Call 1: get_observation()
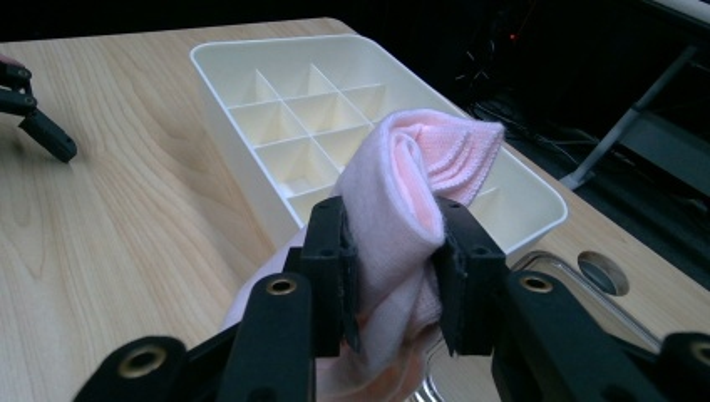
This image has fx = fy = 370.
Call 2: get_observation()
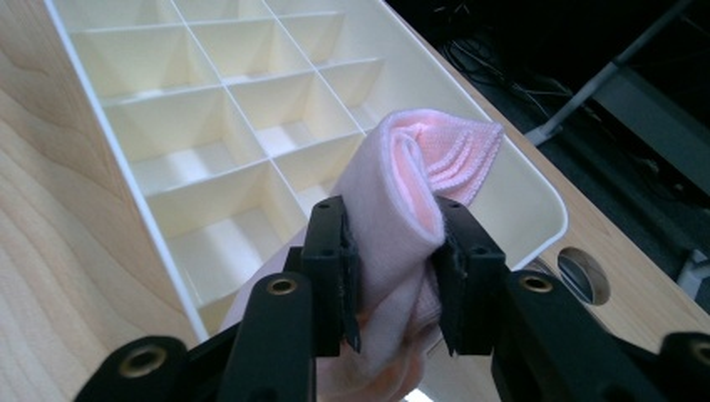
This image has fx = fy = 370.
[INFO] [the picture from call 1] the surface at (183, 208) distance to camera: 29.2 cm
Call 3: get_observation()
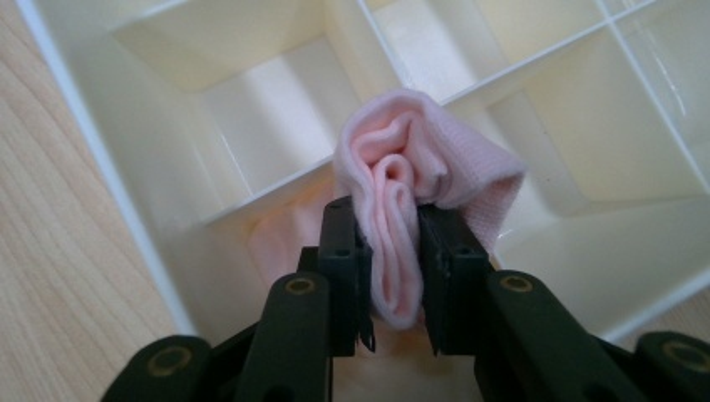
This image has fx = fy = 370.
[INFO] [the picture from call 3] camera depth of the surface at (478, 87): 9.8 cm
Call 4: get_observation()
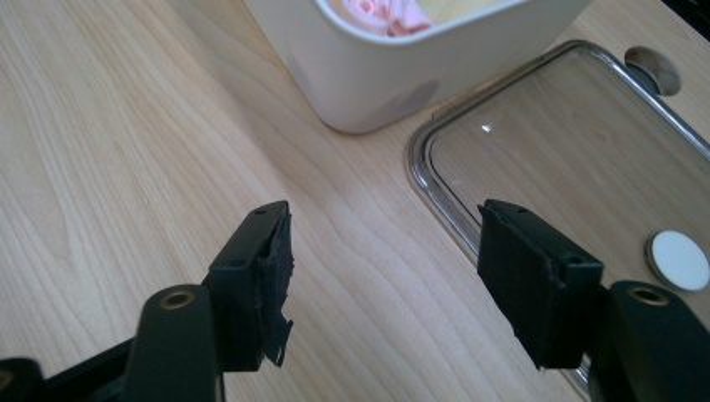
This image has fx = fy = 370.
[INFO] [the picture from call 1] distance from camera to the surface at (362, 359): 8.7 cm
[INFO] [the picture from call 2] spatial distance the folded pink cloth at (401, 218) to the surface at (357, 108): 24.2 cm
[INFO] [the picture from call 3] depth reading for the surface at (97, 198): 13.9 cm
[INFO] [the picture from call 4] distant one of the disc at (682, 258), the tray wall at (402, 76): the disc
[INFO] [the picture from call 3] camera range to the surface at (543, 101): 14.2 cm
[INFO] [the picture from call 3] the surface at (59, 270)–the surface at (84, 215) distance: 2.2 cm
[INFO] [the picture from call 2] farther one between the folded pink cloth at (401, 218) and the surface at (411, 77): the surface at (411, 77)
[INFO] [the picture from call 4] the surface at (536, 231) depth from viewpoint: 8.1 cm
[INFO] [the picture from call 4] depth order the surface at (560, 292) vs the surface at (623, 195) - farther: the surface at (623, 195)
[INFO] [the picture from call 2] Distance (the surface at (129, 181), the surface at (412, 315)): 11.3 cm
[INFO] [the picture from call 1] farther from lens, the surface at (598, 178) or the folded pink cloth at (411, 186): the surface at (598, 178)
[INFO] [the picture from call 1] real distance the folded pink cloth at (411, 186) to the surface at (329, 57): 35.9 cm
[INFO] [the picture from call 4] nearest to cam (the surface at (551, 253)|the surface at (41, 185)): the surface at (551, 253)
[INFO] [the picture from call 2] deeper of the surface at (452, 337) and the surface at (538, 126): the surface at (538, 126)
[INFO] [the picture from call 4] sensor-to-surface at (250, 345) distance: 7.1 cm
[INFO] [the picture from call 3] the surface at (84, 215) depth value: 13.8 cm
